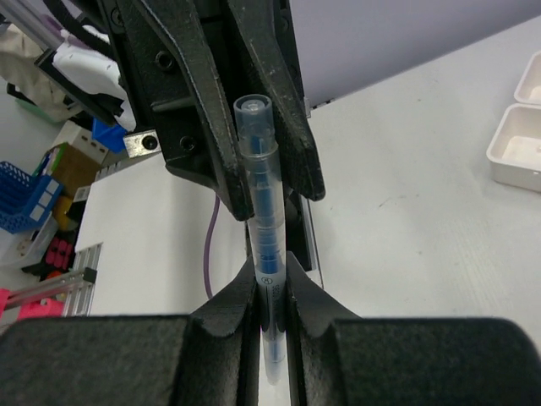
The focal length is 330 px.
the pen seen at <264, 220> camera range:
90 millimetres
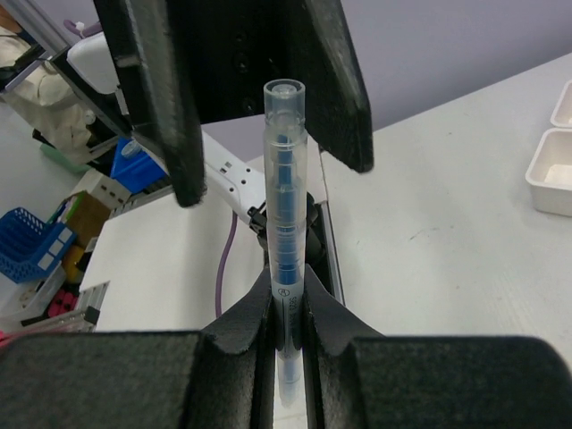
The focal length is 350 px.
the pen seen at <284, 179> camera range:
72 millimetres
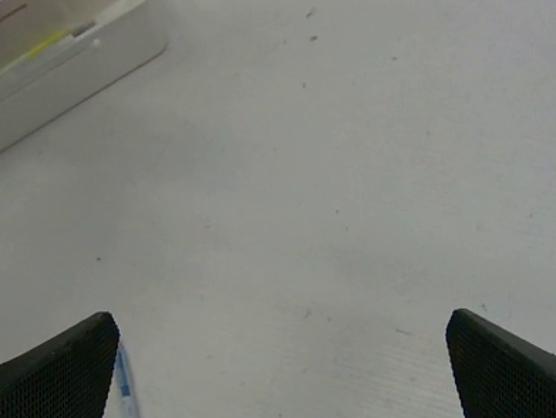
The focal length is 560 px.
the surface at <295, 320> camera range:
368 millimetres
